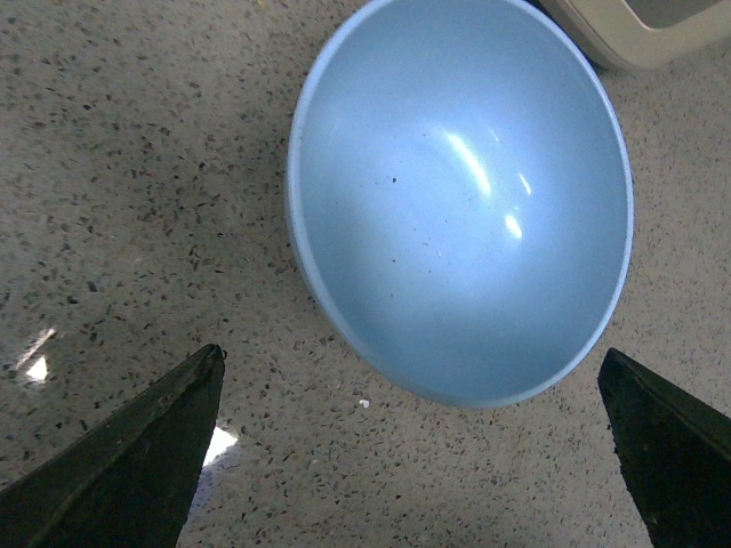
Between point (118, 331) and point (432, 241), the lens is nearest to point (118, 331).
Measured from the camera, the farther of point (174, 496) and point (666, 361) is point (666, 361).
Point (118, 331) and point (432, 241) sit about 121 mm from each other.
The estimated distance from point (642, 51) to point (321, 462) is 229 mm.
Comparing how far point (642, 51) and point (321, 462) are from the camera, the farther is point (642, 51).
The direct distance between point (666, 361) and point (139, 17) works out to 305 mm.
